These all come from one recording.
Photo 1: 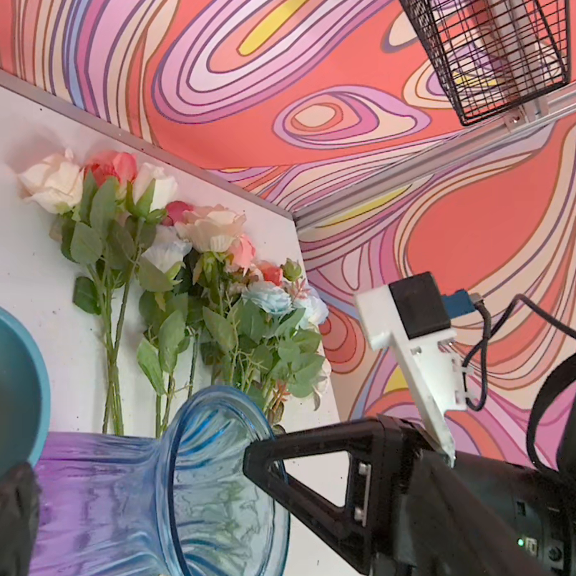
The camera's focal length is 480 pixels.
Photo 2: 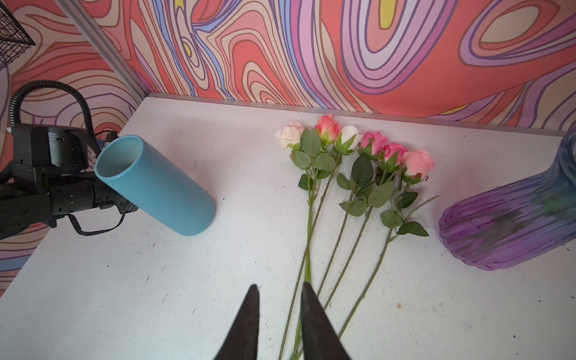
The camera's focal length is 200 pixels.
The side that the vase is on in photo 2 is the right.
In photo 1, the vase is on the left.
